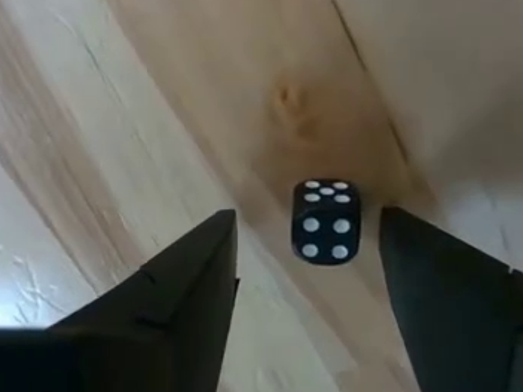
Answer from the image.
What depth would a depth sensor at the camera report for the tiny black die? 93 millimeters
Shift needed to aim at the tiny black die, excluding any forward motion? Right: 0 millimeters, up: 9 millimeters
